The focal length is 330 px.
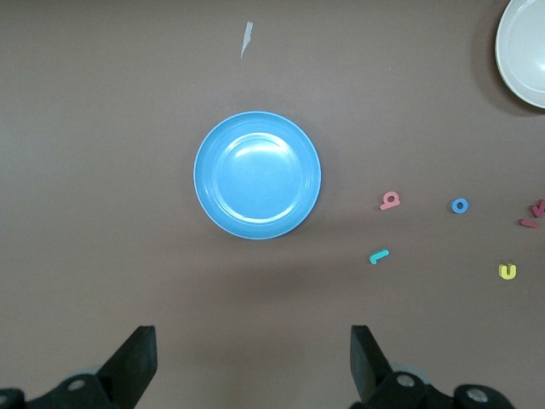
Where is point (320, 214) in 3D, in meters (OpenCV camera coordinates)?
(0.074, 0.010, 0.540)

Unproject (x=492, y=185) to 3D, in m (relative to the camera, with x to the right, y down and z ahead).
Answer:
(0.348, -0.037, 0.524)

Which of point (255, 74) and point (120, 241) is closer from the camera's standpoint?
point (255, 74)

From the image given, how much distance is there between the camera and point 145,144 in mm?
534

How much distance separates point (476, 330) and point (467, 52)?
0.453m

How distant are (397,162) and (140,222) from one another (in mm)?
433

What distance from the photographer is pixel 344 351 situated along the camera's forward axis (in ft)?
1.886

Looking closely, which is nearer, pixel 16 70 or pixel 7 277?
pixel 16 70

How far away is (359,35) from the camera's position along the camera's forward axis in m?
0.498

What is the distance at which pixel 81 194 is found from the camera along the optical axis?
550 mm

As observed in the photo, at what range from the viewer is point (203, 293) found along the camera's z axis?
568mm

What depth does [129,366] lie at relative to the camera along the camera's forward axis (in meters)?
0.122

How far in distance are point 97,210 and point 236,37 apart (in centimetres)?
36.1

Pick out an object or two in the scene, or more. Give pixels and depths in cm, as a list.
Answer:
- blue plate [257,175]: 52.9 cm

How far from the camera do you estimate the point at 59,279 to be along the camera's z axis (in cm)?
57.4

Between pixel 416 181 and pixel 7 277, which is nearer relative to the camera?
pixel 416 181

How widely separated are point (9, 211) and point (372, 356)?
0.658 metres

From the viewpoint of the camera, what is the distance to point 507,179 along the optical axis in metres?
0.522
